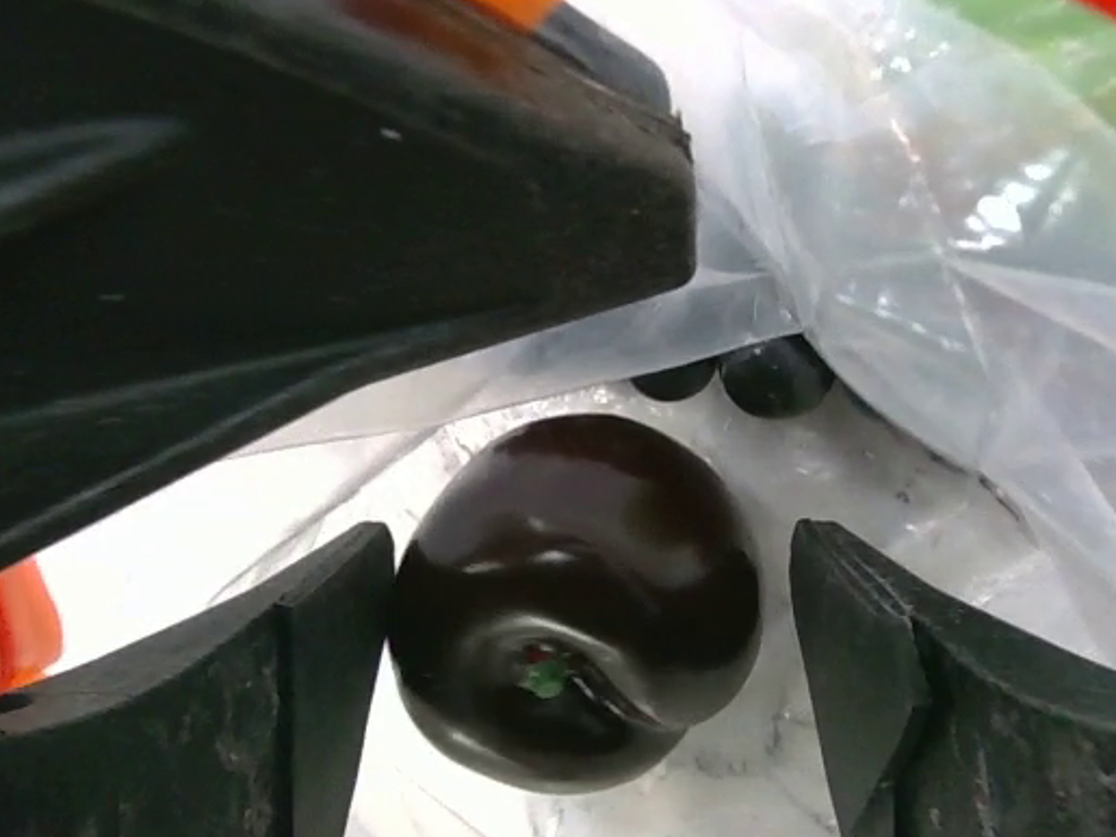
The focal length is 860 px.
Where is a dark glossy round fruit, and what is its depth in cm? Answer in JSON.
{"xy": [573, 601], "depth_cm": 12.4}
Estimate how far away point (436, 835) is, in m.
0.204
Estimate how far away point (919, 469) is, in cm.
15.9
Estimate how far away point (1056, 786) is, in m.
0.061
